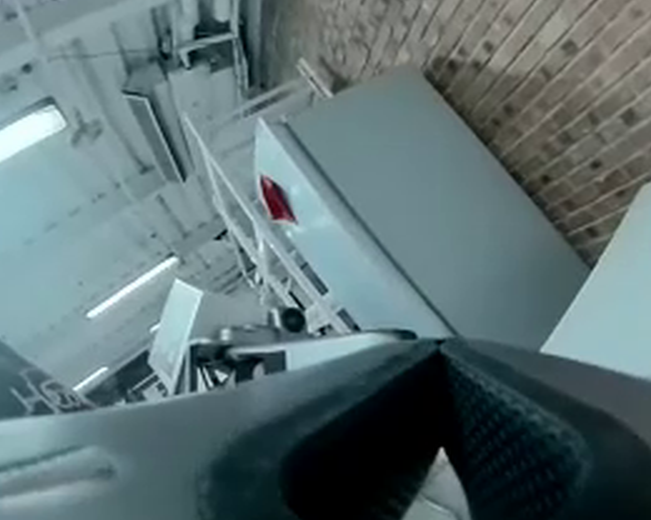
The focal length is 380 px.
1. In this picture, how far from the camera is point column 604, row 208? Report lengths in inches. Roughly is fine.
36
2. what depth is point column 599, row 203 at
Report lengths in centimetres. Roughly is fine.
91
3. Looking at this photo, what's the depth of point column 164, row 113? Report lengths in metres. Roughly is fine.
2.38
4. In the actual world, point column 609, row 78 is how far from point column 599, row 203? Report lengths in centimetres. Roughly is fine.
40
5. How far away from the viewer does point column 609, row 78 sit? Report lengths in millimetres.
654
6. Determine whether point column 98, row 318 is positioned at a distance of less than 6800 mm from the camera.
yes
